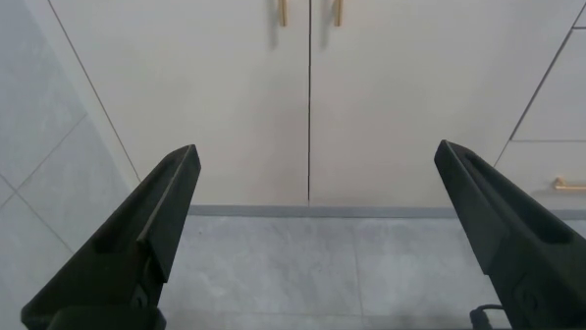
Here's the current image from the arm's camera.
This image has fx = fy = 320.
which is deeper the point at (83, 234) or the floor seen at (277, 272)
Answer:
It's the floor seen at (277, 272).
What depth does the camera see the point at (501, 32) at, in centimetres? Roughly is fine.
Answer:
Looks like 52 cm.
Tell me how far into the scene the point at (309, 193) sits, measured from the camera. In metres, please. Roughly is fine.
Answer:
Approximately 0.82 m.
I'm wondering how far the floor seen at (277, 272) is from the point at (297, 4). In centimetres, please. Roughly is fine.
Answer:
Roughly 65 cm.
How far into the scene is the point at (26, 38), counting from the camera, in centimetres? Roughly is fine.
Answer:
Maybe 51 cm.
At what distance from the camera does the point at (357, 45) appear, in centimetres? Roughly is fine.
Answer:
54 cm, roughly.
